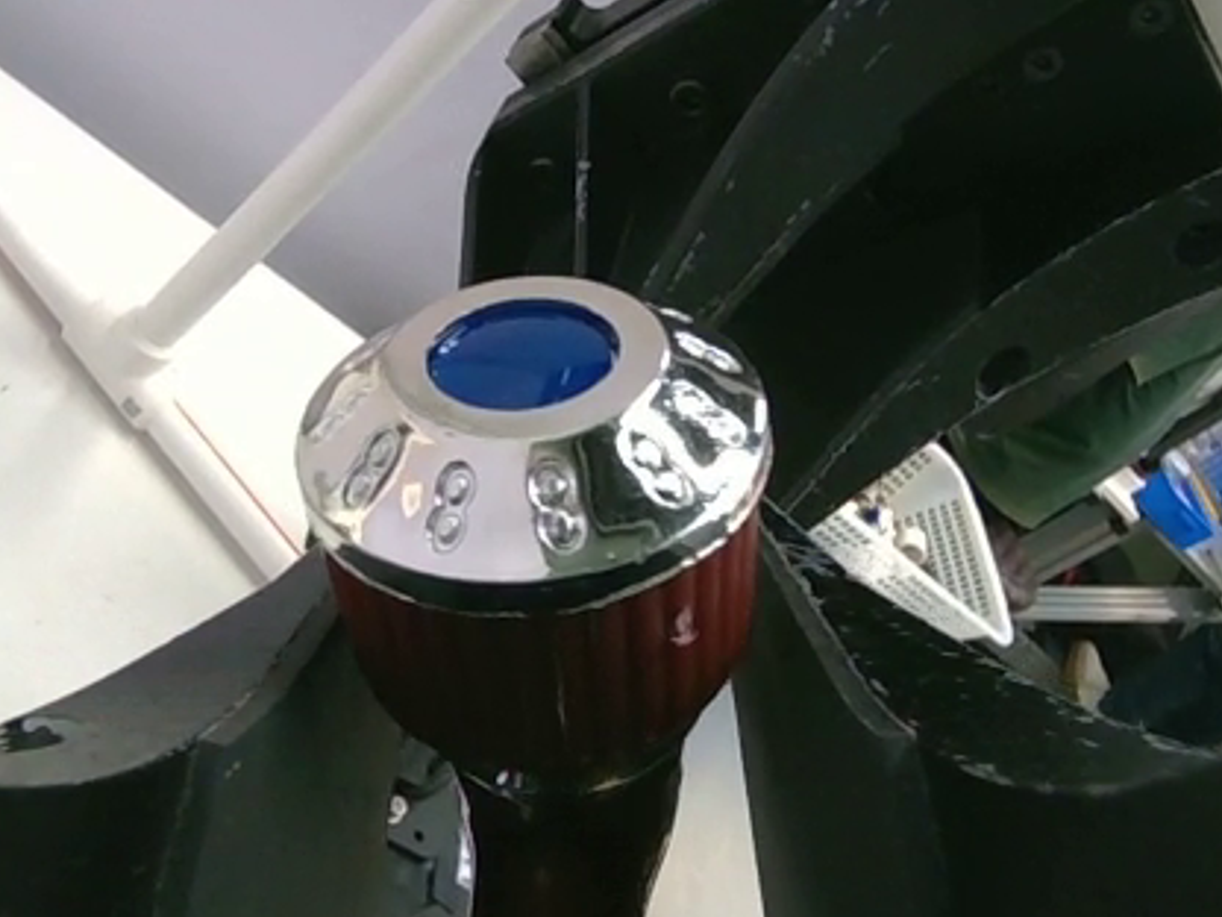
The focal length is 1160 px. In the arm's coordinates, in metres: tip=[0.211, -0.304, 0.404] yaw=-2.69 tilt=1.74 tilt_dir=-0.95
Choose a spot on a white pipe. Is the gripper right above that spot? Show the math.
White pipe: at (453, 22)
Going straight down, the gripper lands: below the picture
Error right in the picture ≈ 0.007 m
Error up in the picture ≈ 0.356 m
Picture right, in the arm's axes = (cos(yaw), sin(yaw)) = (cos(-2.69), sin(-2.69)) = (-0.900, -0.436)
Picture up, in the arm's axes = (-sin(yaw), cos(yaw)) = (0.436, -0.900)
Move = error right * picture right + error up * picture up = 0.007 * (-0.900, -0.436) + 0.356 * (0.436, -0.900) = (0.149, -0.323) m
Target = tip + move = (0.211, -0.304) + (0.149, -0.323) = (0.360, -0.627) m
Distance to move = sqrt(0.149^2 + (-0.323)^2) = 0.356 m
Lined up (within 0.02 m)? 0.356 >= 0.02, so no
